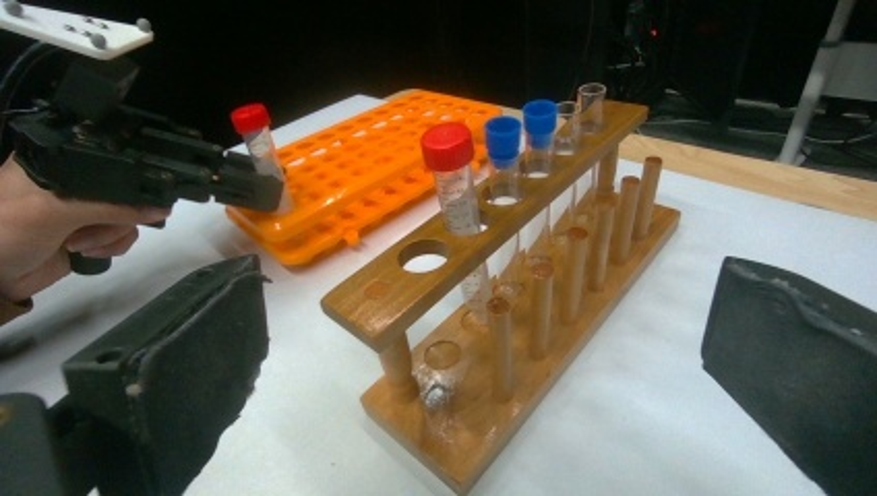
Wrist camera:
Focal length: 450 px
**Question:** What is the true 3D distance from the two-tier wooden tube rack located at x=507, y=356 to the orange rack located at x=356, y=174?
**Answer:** roughly 21.7 cm

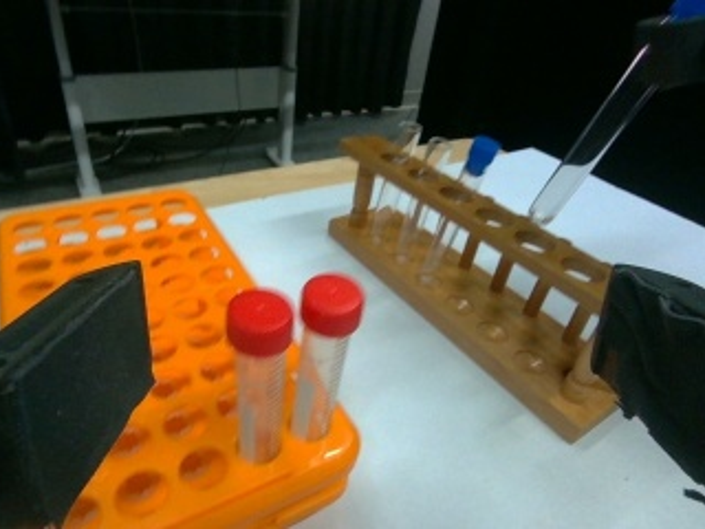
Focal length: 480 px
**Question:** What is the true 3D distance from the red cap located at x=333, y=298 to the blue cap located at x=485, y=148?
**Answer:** roughly 17.4 cm

